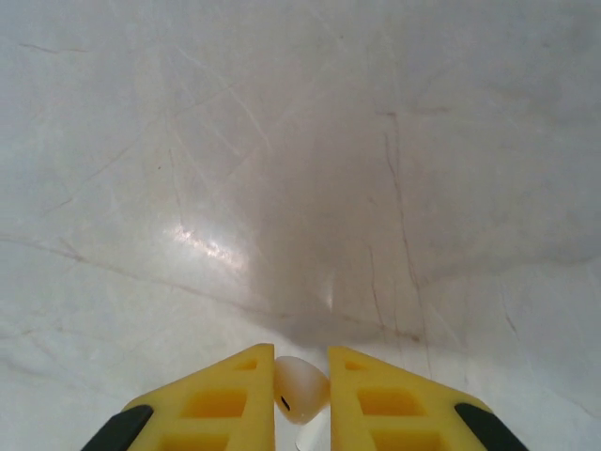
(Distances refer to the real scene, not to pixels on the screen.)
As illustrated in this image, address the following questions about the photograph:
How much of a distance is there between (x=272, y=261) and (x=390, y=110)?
4.6cm

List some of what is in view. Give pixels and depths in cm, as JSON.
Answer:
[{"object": "marbled tabletop", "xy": [300, 188], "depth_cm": 8.7}, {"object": "white earbud", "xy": [300, 396], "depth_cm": 9.0}]

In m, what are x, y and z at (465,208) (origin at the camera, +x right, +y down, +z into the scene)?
(0.038, -0.004, 0.082)

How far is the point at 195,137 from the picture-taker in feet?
0.28

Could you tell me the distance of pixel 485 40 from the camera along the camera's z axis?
0.07m

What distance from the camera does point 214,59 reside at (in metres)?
0.08

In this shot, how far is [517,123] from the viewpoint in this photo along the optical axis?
75 mm

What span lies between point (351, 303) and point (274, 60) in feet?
0.20

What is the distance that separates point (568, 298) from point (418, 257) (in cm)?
3.7

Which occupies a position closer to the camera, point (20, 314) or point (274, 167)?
point (274, 167)

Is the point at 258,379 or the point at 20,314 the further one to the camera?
the point at 20,314

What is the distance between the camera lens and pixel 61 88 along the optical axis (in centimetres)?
8.6

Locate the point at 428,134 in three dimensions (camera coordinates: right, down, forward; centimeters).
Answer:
(2.8, -1.9, 7.8)

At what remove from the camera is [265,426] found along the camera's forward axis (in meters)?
0.06

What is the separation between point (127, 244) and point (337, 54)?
0.07 m

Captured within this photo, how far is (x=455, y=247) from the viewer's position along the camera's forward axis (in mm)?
86

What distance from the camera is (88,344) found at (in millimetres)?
116
